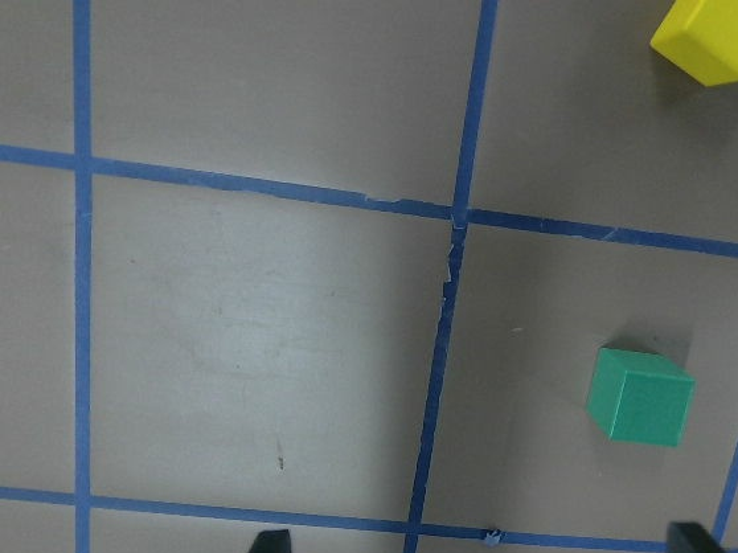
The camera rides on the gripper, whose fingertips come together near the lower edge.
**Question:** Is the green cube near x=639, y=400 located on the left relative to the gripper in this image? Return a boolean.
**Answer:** false

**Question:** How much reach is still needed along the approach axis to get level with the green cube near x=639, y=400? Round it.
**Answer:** 24 cm

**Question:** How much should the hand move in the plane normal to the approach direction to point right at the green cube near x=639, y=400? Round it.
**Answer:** right 12 cm, down 2 cm

